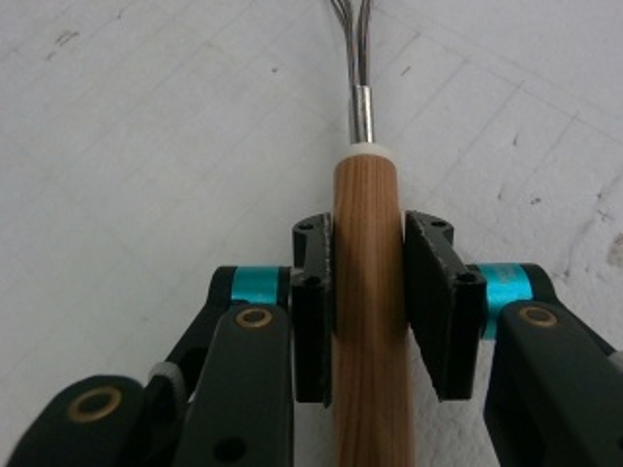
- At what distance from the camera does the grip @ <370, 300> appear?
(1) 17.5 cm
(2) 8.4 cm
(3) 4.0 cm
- 2
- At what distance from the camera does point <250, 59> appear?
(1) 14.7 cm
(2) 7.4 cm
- 1
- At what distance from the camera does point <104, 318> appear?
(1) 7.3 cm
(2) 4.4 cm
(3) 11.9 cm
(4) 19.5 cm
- 3
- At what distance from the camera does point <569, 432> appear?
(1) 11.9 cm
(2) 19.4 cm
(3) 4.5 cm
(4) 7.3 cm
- 3
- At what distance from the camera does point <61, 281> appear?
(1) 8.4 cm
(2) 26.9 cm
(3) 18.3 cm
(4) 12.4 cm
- 4
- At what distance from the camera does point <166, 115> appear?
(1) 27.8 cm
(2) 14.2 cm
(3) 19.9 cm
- 2
